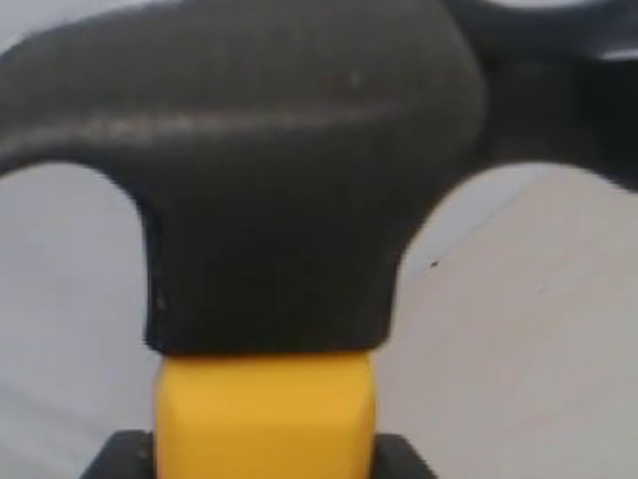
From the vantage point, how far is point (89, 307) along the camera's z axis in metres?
0.775

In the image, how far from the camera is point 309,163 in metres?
0.086

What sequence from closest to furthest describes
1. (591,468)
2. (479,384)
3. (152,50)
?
1. (152,50)
2. (591,468)
3. (479,384)

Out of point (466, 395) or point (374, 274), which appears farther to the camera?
point (466, 395)

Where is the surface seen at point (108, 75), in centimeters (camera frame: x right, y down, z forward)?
(-1.9, -1.5, 8.4)

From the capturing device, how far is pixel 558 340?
22.27 inches

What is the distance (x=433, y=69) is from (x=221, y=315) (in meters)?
0.031

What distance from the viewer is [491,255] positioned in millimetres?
724

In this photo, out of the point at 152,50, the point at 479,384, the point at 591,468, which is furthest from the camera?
the point at 479,384

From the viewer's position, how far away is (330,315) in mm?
94

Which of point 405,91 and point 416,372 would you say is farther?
point 416,372

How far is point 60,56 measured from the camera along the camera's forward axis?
0.276 ft

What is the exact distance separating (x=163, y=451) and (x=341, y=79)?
4.1 centimetres

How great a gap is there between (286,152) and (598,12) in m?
0.033

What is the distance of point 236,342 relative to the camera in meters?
0.094

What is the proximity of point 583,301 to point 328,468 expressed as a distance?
0.489 meters

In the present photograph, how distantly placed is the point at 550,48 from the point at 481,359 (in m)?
0.581

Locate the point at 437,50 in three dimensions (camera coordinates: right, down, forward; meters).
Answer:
(0.010, -0.017, 0.085)

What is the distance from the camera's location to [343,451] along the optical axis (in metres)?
0.095

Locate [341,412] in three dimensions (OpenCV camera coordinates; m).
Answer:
(0.002, 0.017, 0.094)

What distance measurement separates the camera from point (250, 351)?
0.311 ft

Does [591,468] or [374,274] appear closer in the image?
[374,274]
